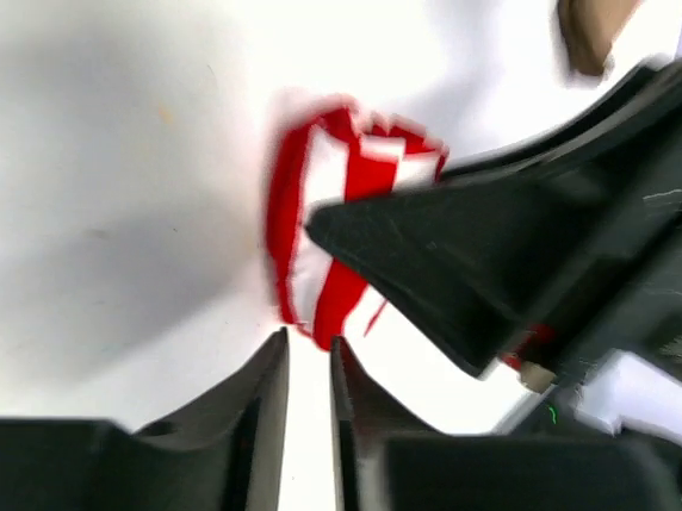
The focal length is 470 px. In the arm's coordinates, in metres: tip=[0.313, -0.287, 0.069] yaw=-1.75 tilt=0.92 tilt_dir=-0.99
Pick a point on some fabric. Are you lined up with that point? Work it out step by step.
Fabric: at (321, 151)
Where the gripper would land if lowered straight down: (210, 298)
Error right in the image ~ 0.050 m
Error up in the image ~ 0.058 m
Image right, in the arm's axes = (cos(yaw), sin(yaw)) = (cos(-1.75), sin(-1.75)) = (-0.178, -0.984)
Image up, in the arm's axes = (-sin(yaw), cos(yaw)) = (0.984, -0.178)
Move = error right * image right + error up * image up = 0.050 * (-0.178, -0.984) + 0.058 * (0.984, -0.178) = (0.048, -0.060) m
Goal = tip + move = (0.313, -0.287) + (0.048, -0.060) = (0.361, -0.347) m
Length of the move = sqrt(0.048**2 + (-0.060)**2) = 0.077 m
Lined up (within 0.02 m)? 0.077 >= 0.02, so no
